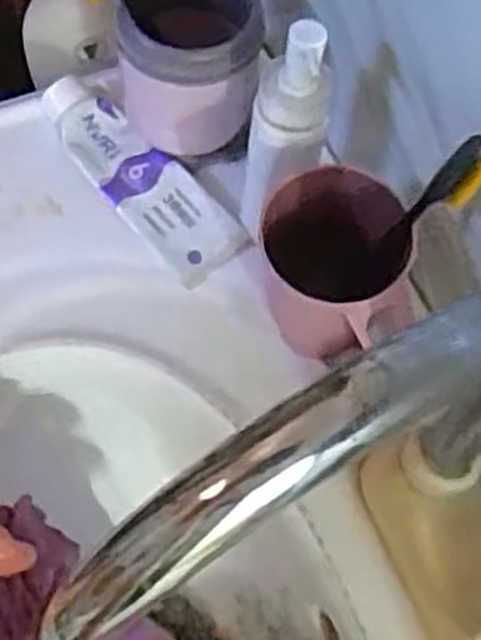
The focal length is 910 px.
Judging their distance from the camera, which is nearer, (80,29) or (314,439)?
(314,439)

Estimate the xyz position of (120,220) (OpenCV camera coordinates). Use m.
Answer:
(-0.079, -0.065, 0.586)

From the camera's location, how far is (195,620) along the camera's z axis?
617 mm

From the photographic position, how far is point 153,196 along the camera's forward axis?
1.931ft

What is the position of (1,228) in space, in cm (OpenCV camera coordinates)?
(-15.6, -5.9, 57.9)

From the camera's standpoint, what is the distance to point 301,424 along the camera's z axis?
23.5cm

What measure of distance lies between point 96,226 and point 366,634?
280mm

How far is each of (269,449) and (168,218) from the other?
0.369 metres

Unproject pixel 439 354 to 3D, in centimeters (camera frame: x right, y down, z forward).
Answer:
(5.1, 0.8, 24.9)

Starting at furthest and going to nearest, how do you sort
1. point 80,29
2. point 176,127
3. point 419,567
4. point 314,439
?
point 80,29 > point 176,127 > point 419,567 > point 314,439

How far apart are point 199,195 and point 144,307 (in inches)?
3.30

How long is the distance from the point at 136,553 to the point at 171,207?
1.211ft

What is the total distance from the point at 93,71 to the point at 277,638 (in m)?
0.399

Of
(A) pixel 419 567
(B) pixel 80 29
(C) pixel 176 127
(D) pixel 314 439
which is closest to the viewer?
(D) pixel 314 439

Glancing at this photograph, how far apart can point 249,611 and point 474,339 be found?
1.302 feet

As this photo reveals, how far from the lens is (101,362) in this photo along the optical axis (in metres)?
0.568

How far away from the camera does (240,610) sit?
0.607 meters

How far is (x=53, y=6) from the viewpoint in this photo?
61.7cm

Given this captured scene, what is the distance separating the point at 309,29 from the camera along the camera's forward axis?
434 mm

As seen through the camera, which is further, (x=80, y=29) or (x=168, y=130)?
(x=80, y=29)

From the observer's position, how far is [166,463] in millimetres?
603

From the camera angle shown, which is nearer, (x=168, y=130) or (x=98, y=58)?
(x=168, y=130)

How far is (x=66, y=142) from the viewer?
590 mm
